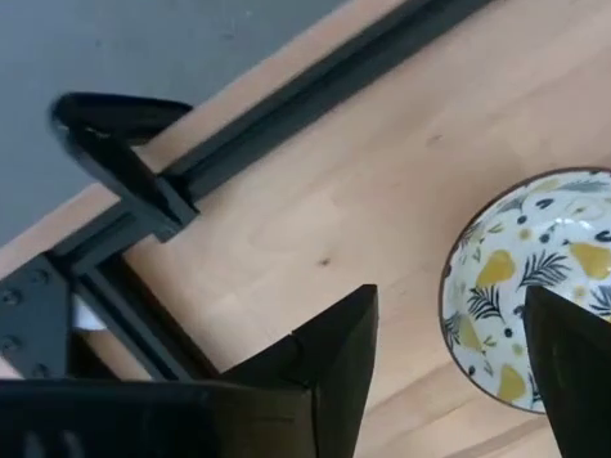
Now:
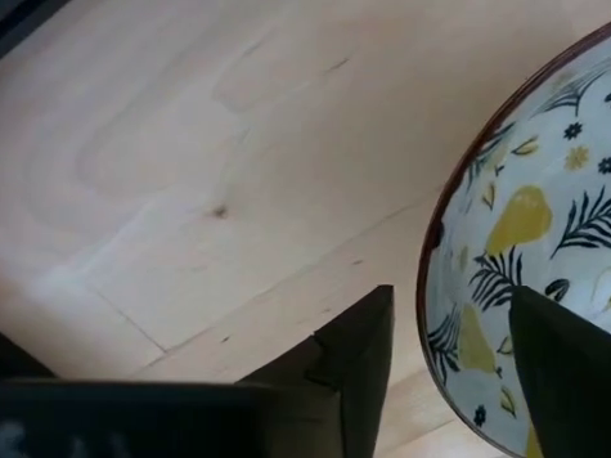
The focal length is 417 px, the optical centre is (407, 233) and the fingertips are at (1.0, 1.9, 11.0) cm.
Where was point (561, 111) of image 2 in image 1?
[513, 210]
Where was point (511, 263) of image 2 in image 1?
[492, 293]
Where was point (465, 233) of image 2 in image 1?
[463, 275]
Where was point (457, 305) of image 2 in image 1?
[458, 312]
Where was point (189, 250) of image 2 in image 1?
[304, 284]
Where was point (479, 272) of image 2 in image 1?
[472, 297]
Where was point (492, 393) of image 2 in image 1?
[479, 361]
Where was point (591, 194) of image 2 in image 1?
[537, 254]
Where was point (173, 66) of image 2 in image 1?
[310, 186]
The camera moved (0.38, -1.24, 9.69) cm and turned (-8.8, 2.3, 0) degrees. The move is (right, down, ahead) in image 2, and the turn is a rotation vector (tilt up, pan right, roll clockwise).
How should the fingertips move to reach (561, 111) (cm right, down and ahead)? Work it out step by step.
Same point in image 1: (513, 210)
Lens distortion: small
Without the rotation = (513, 210) rotated by (8.8, -2.3, 0) degrees = (497, 145)
Shift in x = 497 - 561 = -64 px
Pixels from centre = 497 - 407 = 90 px
Depth = (focal length * move right - pixels from centre * move ahead) / shift = (417 * 0.38 - 90 * 9.69) / (-64) = (158.46 - 872.1) / (-64) = -713.64 / (-64) = 11.2 cm
Right of the camera = (x - centre x) * depth / focal length = (561 - 407) * 11.2 / 417 = 4.1 cm
Down from the camera = (y - centre y) * depth / focal length = (111 - 233) * 11.2 / 417 = -3.3 cm
From the fingertips = (right, down, depth) - fingertips = (4.1, -3.3, 11.2) - (1.0, 1.9, 11.0) = (3.1, -5.2, 0.2) cm
Is that point where the fingertips would close? no
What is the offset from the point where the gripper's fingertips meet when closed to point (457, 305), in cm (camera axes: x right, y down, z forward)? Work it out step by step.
Same point in image 1: (458, 312)
Lens distortion: small
Without the rotation = (458, 312) rotated by (8.8, -2.3, 0) degrees = (440, 247)
Shift in y = 247 - 305 = -58 px
Pixels from centre = 247 - 233 = 14 px
Depth = (focal length * move down - pixels from centre * move ahead) / shift = (417 * (-1.24) - 14 * 9.69) / (-58) = (-517.08 - 135.66) / (-58) = -652.74 / (-58) = 11.3 cm
Right of the camera = (x - centre x) * depth / focal length = (457 - 407) * 11.3 / 417 = 1.4 cm
Down from the camera = (y - centre y) * depth / focal length = (305 - 233) * 11.3 / 417 = 2.0 cm
From the fingertips = (right, down, depth) - fingertips = (1.4, 2.0, 11.3) - (1.0, 1.9, 11.0) = (0.4, 0.1, 0.3) cm
Is that point where the fingertips would close? yes
